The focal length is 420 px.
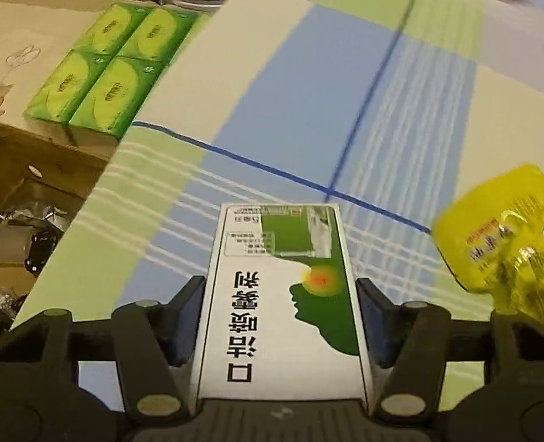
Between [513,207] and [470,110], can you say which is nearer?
[513,207]

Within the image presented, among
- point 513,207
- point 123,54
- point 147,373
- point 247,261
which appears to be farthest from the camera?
point 123,54

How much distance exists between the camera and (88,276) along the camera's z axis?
202 millimetres

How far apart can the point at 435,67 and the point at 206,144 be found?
0.19m

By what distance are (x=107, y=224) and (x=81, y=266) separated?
0.03 metres

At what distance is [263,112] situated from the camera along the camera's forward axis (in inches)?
10.22

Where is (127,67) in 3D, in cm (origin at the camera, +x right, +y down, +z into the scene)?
(-19.7, -20.5, 51.7)

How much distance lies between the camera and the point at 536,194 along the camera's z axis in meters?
0.20

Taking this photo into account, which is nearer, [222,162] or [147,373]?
[147,373]

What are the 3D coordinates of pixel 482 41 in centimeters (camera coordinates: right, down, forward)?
(19.1, -15.9, 31.9)

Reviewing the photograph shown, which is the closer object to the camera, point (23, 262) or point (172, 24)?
point (23, 262)

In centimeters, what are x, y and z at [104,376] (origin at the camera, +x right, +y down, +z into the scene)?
(-7.9, 7.4, 17.8)

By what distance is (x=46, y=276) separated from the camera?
7.84 inches

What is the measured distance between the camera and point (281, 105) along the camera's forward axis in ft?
0.86

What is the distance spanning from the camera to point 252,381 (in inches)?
3.42

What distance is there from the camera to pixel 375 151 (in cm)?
25.2

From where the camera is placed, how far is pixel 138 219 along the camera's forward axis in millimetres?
220

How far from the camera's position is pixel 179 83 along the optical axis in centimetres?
26.7

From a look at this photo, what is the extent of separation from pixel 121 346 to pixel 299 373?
0.127ft

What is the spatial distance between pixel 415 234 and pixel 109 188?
176mm

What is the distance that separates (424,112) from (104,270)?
0.23 meters

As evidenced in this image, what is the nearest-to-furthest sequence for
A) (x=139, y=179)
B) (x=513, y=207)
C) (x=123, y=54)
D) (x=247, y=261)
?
(x=247, y=261) → (x=513, y=207) → (x=139, y=179) → (x=123, y=54)

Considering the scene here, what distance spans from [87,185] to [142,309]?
431mm
